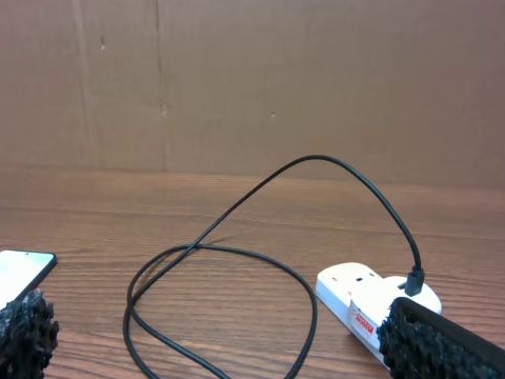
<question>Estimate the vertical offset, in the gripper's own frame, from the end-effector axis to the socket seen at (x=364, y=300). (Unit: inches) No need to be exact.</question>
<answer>Down by 5 inches.</answer>
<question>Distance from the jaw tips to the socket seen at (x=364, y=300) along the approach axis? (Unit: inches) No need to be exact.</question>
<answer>6 inches.</answer>
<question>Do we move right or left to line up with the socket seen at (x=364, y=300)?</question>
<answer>Right.</answer>
